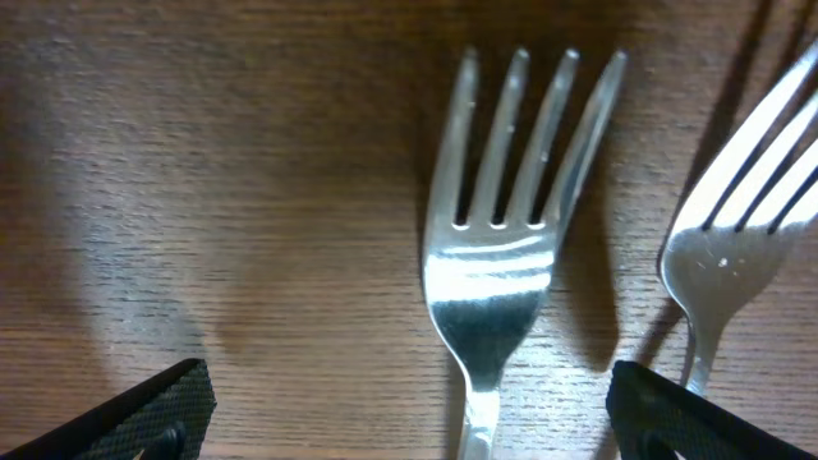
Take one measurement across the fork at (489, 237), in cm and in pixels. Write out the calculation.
Physical size ≈ 2.7 cm
Endpoints: (427, 215), (554, 260)
Size in pixels = sqrt((554 - 427)^2 + (260 - 215)^2) = 135 px
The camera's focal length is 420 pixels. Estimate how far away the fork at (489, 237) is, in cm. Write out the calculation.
Depth = focal length * physical size / size in pixels = 420 * 2.7 / 135 = 8.4 cm
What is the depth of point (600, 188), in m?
0.077
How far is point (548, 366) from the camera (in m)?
0.101
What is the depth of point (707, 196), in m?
0.077
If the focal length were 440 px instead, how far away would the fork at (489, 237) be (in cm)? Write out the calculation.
Depth = focal length * physical size / size in pixels = 440 * 2.7 / 135 = 8.8 cm
